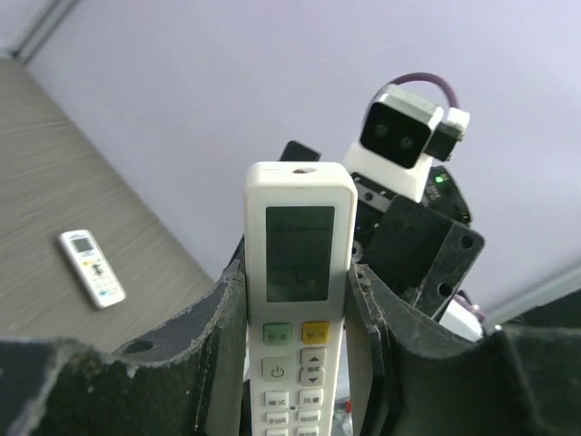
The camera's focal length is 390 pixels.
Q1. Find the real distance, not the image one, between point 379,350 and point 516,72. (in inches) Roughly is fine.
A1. They're about 30 inches apart.

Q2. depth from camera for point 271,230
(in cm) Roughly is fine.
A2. Close to 13 centimetres.

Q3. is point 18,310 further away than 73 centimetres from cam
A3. nope

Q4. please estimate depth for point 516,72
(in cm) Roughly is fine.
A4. It's roughly 67 centimetres from the lens.

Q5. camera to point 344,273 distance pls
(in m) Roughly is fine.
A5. Around 0.13 metres.

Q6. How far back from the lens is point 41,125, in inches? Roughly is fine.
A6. 29 inches, roughly.

